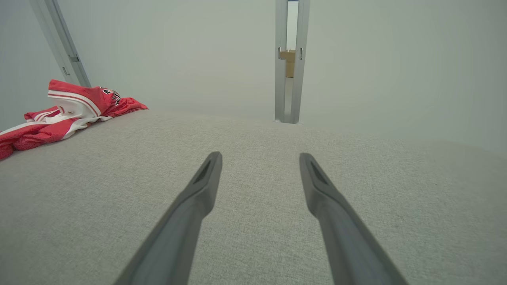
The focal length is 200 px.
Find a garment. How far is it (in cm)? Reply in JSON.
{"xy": [67, 114], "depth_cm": 45.4}
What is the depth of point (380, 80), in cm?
60.5
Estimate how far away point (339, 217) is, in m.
0.070
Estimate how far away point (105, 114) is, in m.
0.513
